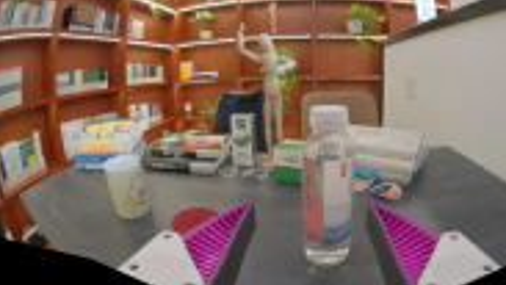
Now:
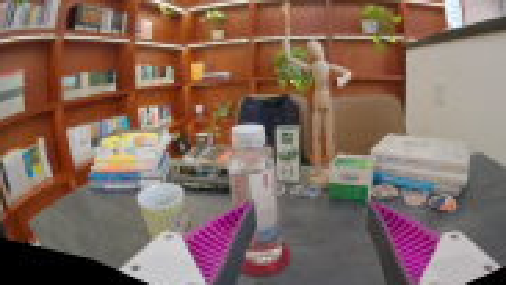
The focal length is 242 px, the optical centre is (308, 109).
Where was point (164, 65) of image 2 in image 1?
[154, 64]
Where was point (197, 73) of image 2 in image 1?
[186, 72]
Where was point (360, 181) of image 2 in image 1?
[299, 164]
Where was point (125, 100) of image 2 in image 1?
[116, 98]
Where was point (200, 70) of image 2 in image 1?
[189, 69]
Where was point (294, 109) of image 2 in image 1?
hidden
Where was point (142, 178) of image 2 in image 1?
hidden
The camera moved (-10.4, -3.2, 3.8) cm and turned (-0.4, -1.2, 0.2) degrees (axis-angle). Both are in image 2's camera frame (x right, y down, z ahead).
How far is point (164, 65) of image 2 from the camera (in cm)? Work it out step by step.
Match in image 1: (154, 64)
Lens distortion: too large to triangulate
Depth by eye ~ 231.9 cm
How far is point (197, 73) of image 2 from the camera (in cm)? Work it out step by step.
Match in image 1: (186, 72)
Lens distortion: too large to triangulate
Depth by eye ~ 251.2 cm
